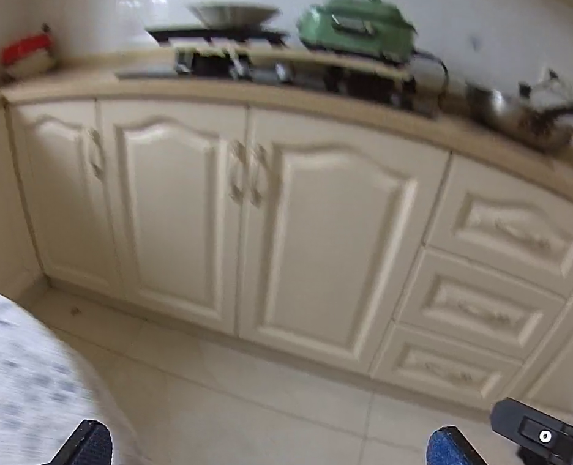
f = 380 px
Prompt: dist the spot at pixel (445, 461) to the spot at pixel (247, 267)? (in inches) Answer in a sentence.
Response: A straight line from the spot at pixel (445, 461) to the spot at pixel (247, 267) would be 32.3 in long.

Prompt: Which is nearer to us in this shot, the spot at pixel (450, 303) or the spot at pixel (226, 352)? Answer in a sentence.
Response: Checking the spot at pixel (450, 303) against the spot at pixel (226, 352), the one with less depth is the spot at pixel (450, 303).

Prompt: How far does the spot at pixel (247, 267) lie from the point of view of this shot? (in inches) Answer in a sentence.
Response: Seen from the camera, the spot at pixel (247, 267) lies at a depth of 35.1 in.

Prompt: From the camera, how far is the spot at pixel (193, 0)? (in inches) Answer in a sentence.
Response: The distance between the lens and the spot at pixel (193, 0) is 45.3 in.

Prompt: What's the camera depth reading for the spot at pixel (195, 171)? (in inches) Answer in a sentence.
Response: The spot at pixel (195, 171) has a depth from the camera of 32.1 in.

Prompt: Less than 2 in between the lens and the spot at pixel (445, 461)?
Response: No

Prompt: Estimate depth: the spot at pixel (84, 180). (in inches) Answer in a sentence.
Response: Along the camera's viewing axis, the spot at pixel (84, 180) is 35.9 in out.

